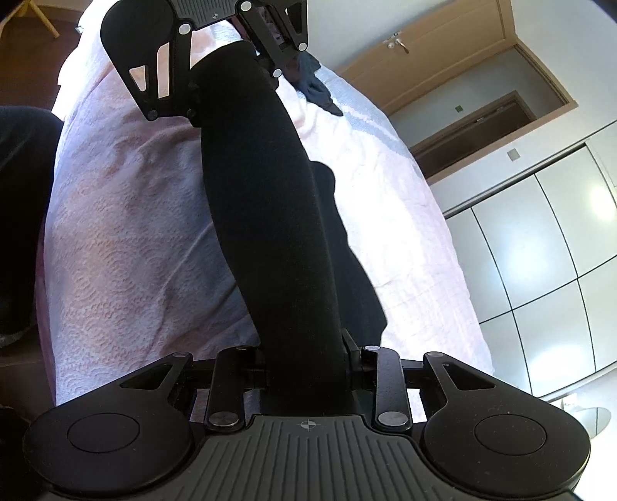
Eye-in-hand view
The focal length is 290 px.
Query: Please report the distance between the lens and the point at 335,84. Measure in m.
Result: 0.8 m
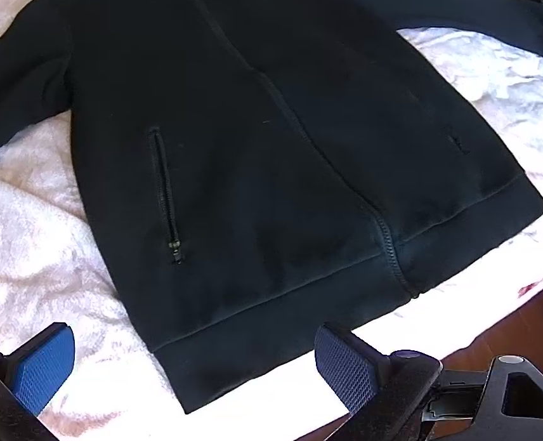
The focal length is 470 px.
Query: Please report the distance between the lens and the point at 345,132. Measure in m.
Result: 0.5 m
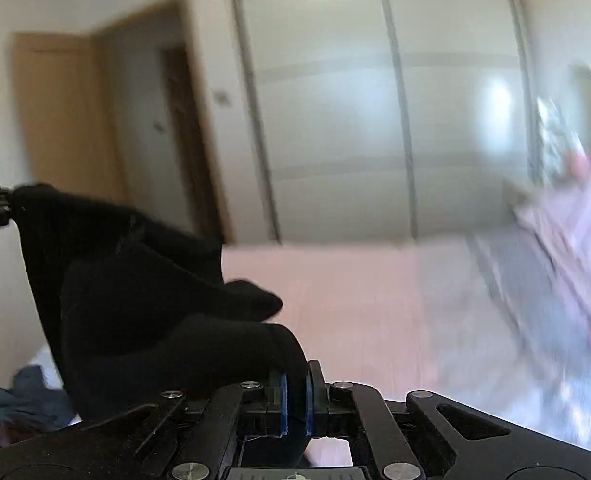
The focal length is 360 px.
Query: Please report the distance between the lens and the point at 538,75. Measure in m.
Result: 1.5 m
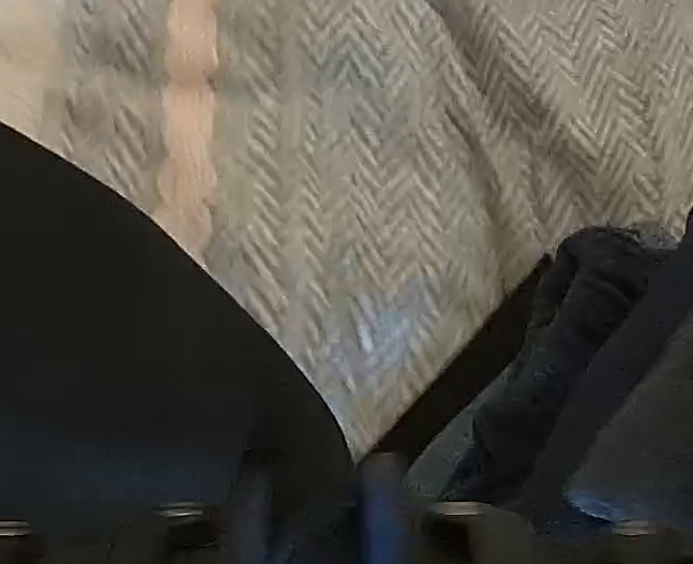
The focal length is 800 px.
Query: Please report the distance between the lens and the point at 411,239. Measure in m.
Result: 0.3 m
